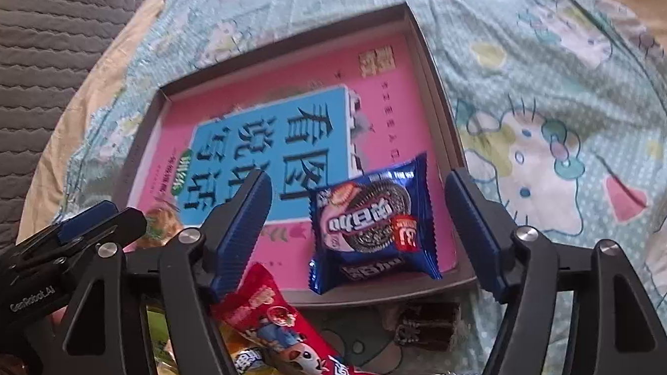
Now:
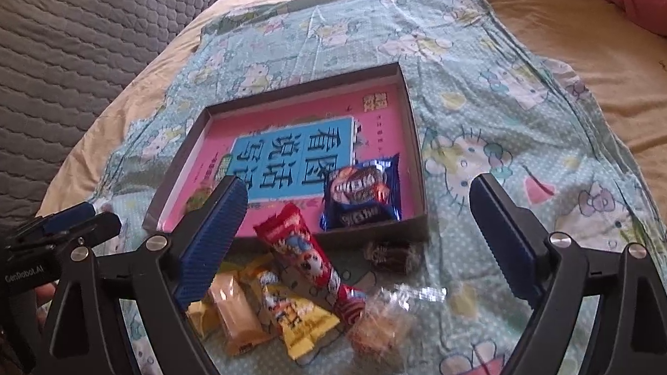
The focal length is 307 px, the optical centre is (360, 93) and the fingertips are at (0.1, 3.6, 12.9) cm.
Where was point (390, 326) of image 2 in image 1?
out of view
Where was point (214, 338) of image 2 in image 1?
out of view
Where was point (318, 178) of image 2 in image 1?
[302, 189]
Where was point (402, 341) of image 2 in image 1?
out of view
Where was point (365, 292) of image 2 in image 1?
out of view
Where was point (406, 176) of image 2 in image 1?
[439, 187]
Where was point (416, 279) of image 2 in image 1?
[462, 352]
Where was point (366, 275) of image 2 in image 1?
[387, 347]
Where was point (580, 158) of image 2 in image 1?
[662, 143]
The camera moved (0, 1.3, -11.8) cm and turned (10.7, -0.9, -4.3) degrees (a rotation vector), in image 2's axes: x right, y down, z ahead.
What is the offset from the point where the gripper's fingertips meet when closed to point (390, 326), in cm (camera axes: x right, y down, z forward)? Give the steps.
In image 1: out of view, so can't triangulate
Depth by eye: about 14.8 cm
Right of the camera: about 1.8 cm
Down from the camera: about 14.3 cm
From the fingertips = (right, down, depth) - fingertips = (1.8, 14.3, 14.8) - (0.1, 3.6, 12.9) = (1.7, 10.7, 1.9) cm
Between the fingers? no
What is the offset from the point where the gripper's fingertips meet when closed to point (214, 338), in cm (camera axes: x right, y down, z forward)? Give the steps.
In image 1: out of view, so can't triangulate
Depth by eye: about 17.5 cm
Right of the camera: about -12.4 cm
Down from the camera: about 20.8 cm
From the fingertips = (right, down, depth) - fingertips = (-12.4, 20.8, 17.5) - (0.1, 3.6, 12.9) = (-12.5, 17.2, 4.6) cm
Between the fingers? no
